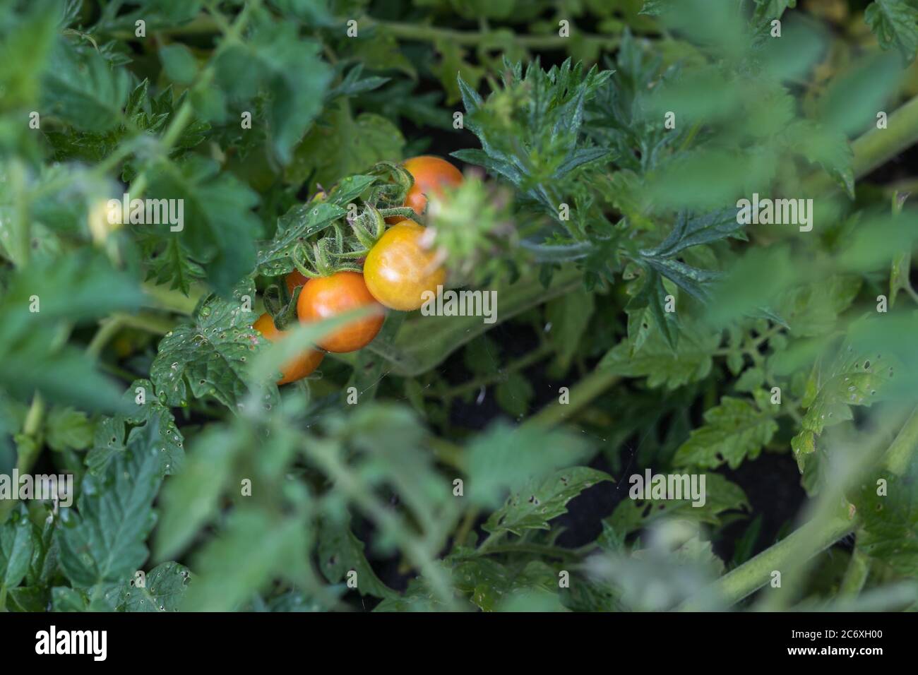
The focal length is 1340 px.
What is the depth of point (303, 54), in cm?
38.4
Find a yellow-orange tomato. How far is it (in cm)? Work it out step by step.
Pixel: (402, 268)
Opposite edges: (400, 222), (403, 311)
Size in the image = sqrt((403 - 400)**2 + (311 - 222)**2) = 89 px
True size ~ 3.2 cm
Depth = focal length * true size / size in the image = 1340 * 3.2 / 89 = 48.2 cm
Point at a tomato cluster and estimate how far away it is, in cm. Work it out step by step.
Pixel: (378, 278)
Opposite edges: (277, 383), (461, 174)
Size in the image = sqrt((461 - 277)**2 + (383 - 174)**2) = 278 px
True size ~ 10.4 cm
Depth = focal length * true size / size in the image = 1340 * 10.4 / 278 = 50.1 cm
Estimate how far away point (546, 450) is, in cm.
33.6
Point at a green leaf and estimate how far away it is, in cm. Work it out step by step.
Pixel: (112, 516)
Opposite edges: (79, 584), (158, 422)
Size in the image = sqrt((158 - 79)**2 + (584 - 422)**2) = 180 px
True size ~ 5.7 cm
Depth = focal length * true size / size in the image = 1340 * 5.7 / 180 = 42.4 cm
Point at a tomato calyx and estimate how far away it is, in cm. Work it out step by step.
Pixel: (325, 256)
Opposite edges: (293, 262), (361, 255)
Size in the image = sqrt((361 - 293)**2 + (262 - 255)**2) = 68 px
True size ~ 2.6 cm
Depth = focal length * true size / size in the image = 1340 * 2.6 / 68 = 51.2 cm
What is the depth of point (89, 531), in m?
0.423
